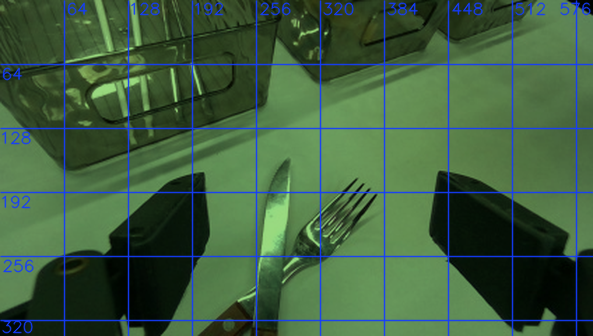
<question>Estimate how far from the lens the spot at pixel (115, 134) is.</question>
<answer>The estimated depth of the spot at pixel (115, 134) from the camera is 18.3 cm.</answer>
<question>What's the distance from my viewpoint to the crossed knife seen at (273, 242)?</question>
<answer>In camera coordinates, the crossed knife seen at (273, 242) has a depth of 18.4 cm.</answer>
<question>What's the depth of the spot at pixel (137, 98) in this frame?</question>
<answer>The image puts the spot at pixel (137, 98) at a depth of 22.2 cm.</answer>
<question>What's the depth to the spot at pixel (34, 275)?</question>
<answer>The spot at pixel (34, 275) appears at a camera distance of 15.7 cm.</answer>
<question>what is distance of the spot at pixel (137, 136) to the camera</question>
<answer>Seen from the camera, the spot at pixel (137, 136) lies at a depth of 19.4 cm.</answer>
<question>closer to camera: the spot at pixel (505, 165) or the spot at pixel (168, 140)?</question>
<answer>Of the two, the spot at pixel (505, 165) and the spot at pixel (168, 140), the one nearest the camera is the spot at pixel (168, 140).</answer>
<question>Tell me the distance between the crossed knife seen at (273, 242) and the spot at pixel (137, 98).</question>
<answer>The direct distance between the crossed knife seen at (273, 242) and the spot at pixel (137, 98) works out to 14.6 cm.</answer>
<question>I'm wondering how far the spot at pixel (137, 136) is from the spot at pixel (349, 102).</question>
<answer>The spot at pixel (137, 136) lies at a distance from the spot at pixel (349, 102) of about 16.8 cm.</answer>
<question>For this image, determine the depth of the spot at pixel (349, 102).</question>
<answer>The spot at pixel (349, 102) is at a depth of 26.5 cm.</answer>
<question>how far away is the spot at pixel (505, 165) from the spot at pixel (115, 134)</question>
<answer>As the crow flies, the spot at pixel (115, 134) to the spot at pixel (505, 165) is 29.4 cm.</answer>
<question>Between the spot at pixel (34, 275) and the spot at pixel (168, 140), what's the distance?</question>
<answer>The spot at pixel (168, 140) lies at a distance from the spot at pixel (34, 275) of about 10.5 cm.</answer>
